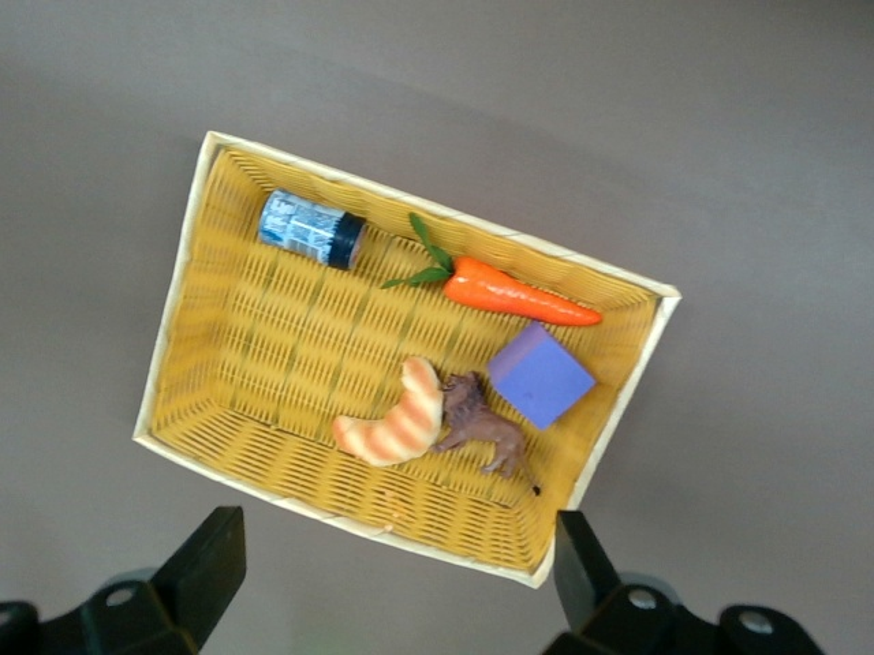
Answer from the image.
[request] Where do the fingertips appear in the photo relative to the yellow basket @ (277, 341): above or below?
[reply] below
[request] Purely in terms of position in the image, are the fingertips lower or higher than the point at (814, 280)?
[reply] lower
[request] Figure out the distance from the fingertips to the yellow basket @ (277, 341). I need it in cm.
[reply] 36.8 centimetres
